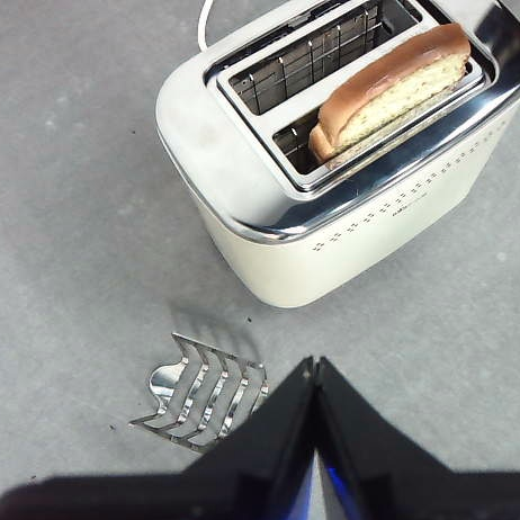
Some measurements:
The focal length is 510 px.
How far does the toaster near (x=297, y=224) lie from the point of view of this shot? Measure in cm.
30.2 centimeters
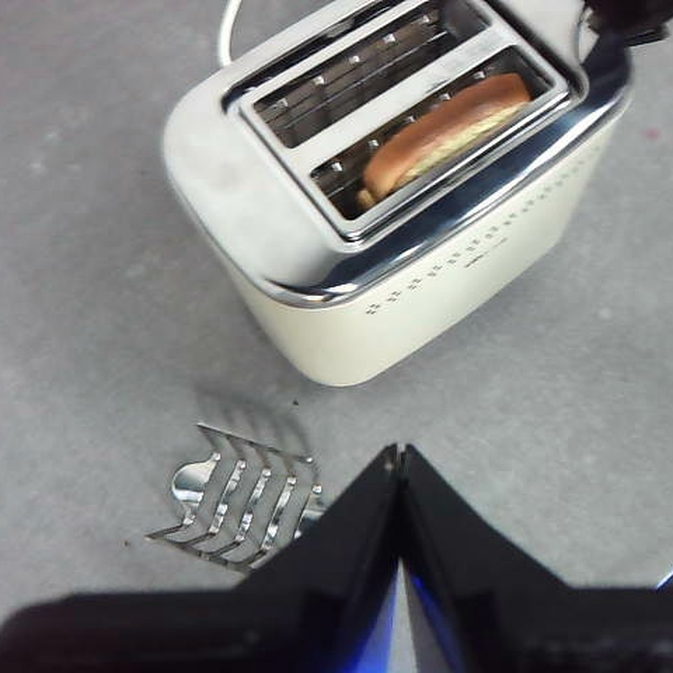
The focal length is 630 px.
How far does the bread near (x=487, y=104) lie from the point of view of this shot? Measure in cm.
32.4 centimeters
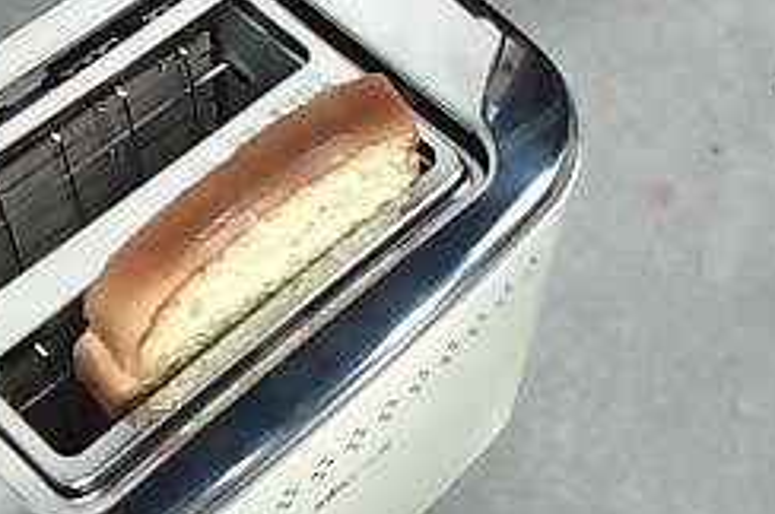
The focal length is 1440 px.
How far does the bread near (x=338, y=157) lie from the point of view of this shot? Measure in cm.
36.7 centimeters
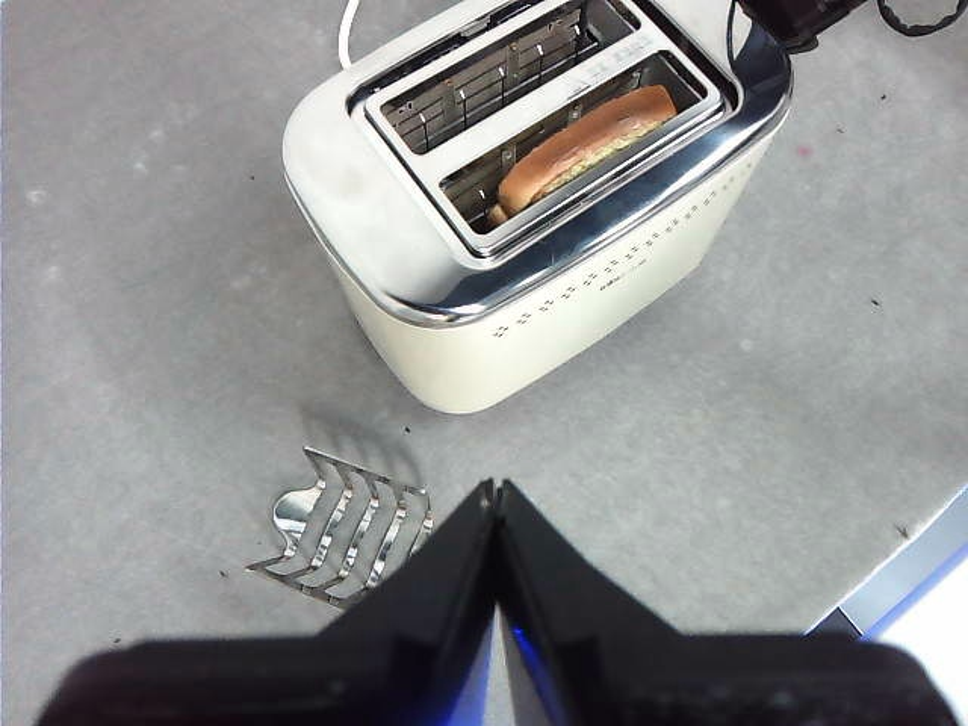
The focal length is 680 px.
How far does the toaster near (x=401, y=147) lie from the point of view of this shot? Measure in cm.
32.5 centimeters
